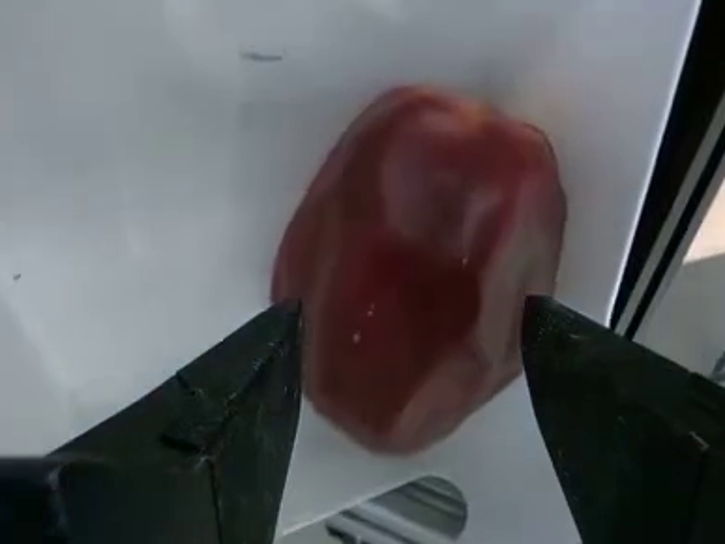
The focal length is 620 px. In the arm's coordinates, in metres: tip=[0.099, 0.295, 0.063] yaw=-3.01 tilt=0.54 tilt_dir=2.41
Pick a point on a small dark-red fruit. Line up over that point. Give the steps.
Small dark-red fruit: at (426, 257)
Where the gripper would land: (318, 135)
Error right in the image ≈ 0.008 m
Error up in the image ≈ -0.001 m
Image right, in the arm's axes = (cos(yaw), sin(yaw)) = (cos(-3.01), sin(-3.01)) = (-0.991, -0.131)
Image up, in the arm's axes = (-sin(yaw), cos(yaw)) = (0.131, -0.991)
Move = error right × image right + error up × image up = 0.008 × (-0.991, -0.131) + (-0.001) × (0.131, -0.991) = (-0.008, 0.000) m
Target = tip + move = (0.099, 0.295) + (-0.008, 0.000) = (0.091, 0.295) m
Distance to move = √((-0.008)² + 0.000²) = 0.008 m
Already lined up (within 0.02 m)? 0.008 < 0.02, so yes
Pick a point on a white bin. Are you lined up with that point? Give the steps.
White bin: at (55, 136)
Where the gripper would land: (318, 135)
Error right in the image ≈ -0.057 m
Error up in the image ≈ 0.013 m
Image right, in the arm's axes = (cos(yaw), sin(yaw)) = (cos(-3.01), sin(-3.01)) = (-0.991, -0.131)
Image up, in the arm's axes = (-sin(yaw), cos(yaw)) = (0.131, -0.991)
Move = error right × image right + error up × image up = -0.057 × (-0.991, -0.131) + 0.013 × (0.131, -0.991) = (0.058, -0.005) m
Target = tip + move = (0.099, 0.295) + (0.058, -0.005) = (0.157, 0.290) m
Distance to move = √(0.058² + (-0.005)²) = 0.058 m
Lined up (within 0.02 m)? 0.058 ≥ 0.02, so no
